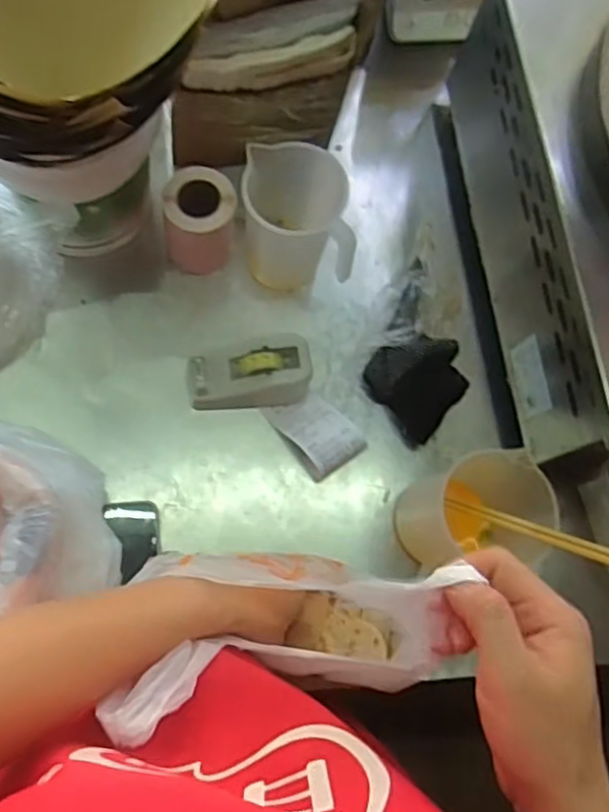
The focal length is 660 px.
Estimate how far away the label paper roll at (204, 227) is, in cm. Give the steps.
Endpoints: (199, 166), (199, 275)
True size ≈ 10.8 cm
Size in the image = 275 − 166 = 109 px
Depth = focal length × true size ÷ size in the image = 660 × 10.8 ÷ 109 = 65.4 cm
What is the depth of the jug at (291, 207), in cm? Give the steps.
Endpoints: (298, 142), (298, 291)
True size ≈ 14.3 cm
Size in the image = 291 − 142 = 149 px
Depth = focal length × true size ÷ size in the image = 660 × 14.3 ÷ 149 = 63.3 cm
